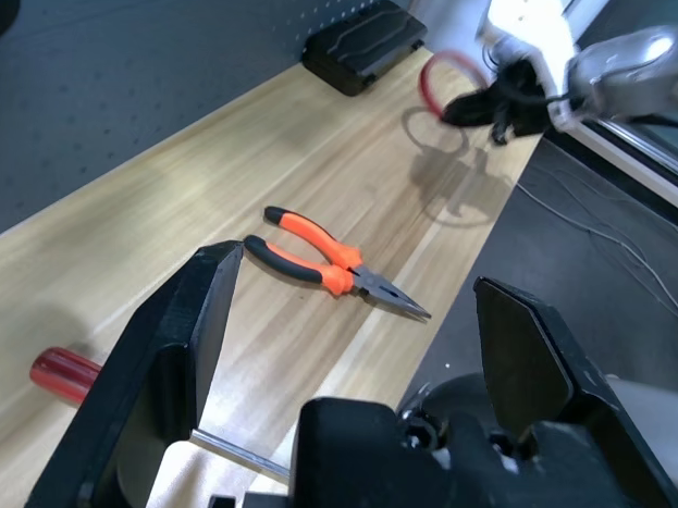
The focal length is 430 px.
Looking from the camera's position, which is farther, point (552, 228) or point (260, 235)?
point (552, 228)

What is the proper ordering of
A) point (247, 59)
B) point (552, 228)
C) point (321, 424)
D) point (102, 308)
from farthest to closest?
point (552, 228)
point (247, 59)
point (102, 308)
point (321, 424)

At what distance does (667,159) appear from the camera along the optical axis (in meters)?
1.79

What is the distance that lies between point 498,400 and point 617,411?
3.3 cm

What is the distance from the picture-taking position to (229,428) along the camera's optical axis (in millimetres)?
271

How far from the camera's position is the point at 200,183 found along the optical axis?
38.2 cm

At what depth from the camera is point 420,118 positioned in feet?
1.77

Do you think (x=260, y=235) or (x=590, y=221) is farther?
(x=590, y=221)

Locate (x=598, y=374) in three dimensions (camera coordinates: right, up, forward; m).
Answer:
(0.052, -0.024, 0.087)

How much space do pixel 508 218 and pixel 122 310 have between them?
1.41 meters

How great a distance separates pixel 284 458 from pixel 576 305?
1.32m

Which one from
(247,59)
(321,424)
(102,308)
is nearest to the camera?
(321,424)

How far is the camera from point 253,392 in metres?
0.29

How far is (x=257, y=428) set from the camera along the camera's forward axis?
0.28 meters

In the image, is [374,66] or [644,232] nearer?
[374,66]

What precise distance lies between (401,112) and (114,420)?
0.52 metres

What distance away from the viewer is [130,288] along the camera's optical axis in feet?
1.02

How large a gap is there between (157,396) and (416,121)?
51.1 cm

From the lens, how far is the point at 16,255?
29.8 cm

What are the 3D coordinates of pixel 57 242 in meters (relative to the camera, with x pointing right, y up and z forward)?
(-0.208, 0.009, 0.313)

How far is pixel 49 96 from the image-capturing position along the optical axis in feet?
0.83

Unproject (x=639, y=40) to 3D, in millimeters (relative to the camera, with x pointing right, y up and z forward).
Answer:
(224, 159, 320)

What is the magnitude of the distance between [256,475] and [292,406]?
4.8cm
